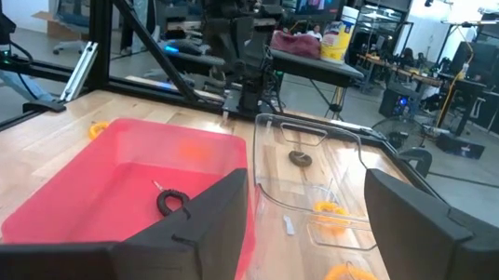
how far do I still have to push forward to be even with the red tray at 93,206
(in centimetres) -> around 19.8 cm
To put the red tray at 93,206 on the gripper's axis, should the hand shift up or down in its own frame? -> down
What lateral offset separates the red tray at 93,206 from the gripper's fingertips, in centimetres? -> left: 23.0 cm
